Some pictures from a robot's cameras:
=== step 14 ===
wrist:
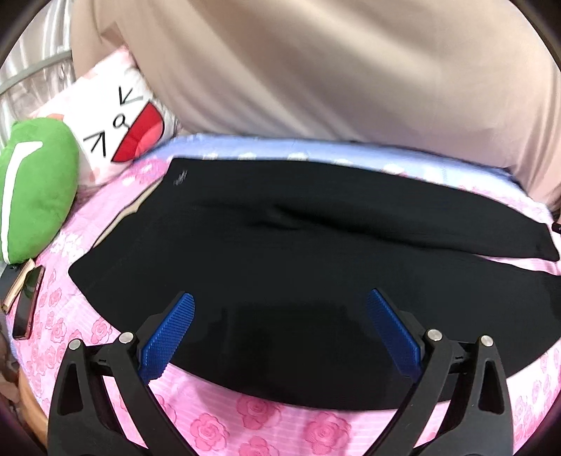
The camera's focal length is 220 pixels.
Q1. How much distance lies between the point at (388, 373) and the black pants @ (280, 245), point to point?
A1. 6.7 in

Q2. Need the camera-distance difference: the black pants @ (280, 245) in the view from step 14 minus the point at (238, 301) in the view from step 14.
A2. 1.8 in

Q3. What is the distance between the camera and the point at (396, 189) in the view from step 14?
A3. 9.8 in

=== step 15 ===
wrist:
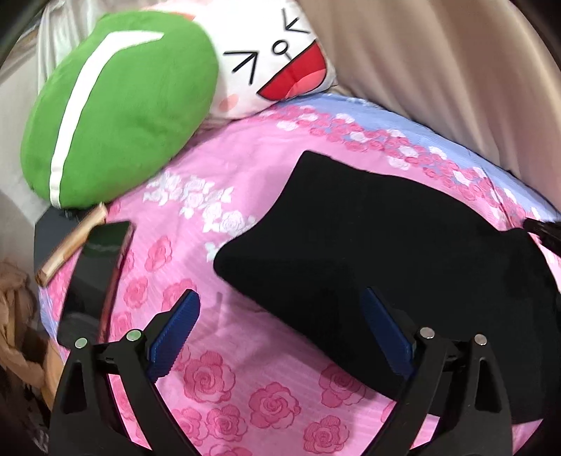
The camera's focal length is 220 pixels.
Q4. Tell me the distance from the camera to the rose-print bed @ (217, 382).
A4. 4.7 in

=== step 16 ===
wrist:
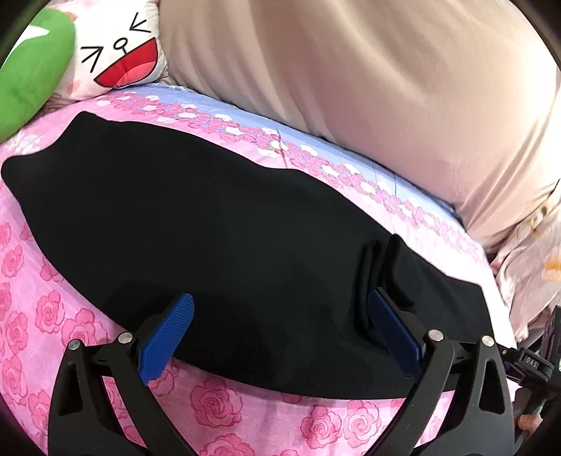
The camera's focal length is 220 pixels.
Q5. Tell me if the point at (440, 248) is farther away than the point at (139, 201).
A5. Yes

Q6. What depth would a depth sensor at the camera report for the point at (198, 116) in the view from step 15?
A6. 10.4 in

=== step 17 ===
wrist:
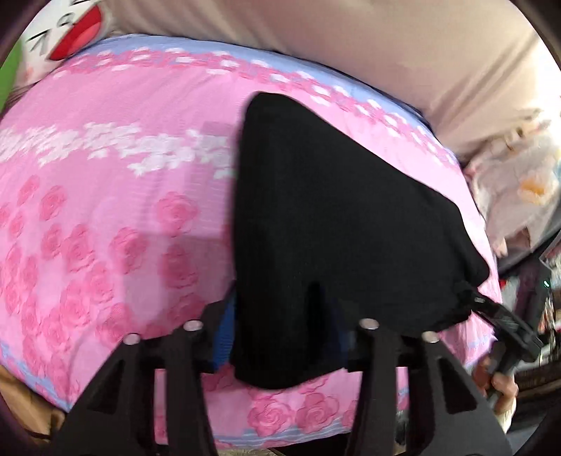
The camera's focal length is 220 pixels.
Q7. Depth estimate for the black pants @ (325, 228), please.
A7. 6.1 in

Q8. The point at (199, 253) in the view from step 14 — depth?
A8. 9.1 in

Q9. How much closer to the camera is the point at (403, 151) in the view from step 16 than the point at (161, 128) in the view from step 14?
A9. 2.6 in

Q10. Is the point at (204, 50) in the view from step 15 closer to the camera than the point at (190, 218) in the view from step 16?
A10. No

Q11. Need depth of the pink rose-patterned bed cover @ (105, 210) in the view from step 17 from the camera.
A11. 5.4 in

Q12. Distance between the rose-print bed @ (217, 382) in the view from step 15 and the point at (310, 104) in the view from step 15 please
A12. 19.7 in

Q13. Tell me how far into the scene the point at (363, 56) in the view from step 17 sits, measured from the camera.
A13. 13.9 in

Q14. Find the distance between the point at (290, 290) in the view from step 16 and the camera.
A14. 6.0 in

